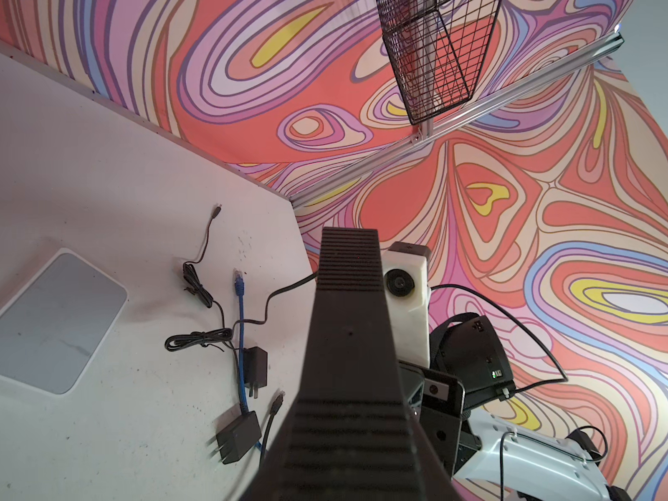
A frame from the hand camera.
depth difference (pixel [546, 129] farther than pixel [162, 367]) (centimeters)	38.0
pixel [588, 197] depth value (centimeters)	66.0
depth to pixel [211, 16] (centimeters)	37.1
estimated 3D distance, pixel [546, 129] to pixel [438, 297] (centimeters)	50.6
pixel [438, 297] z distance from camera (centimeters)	76.2
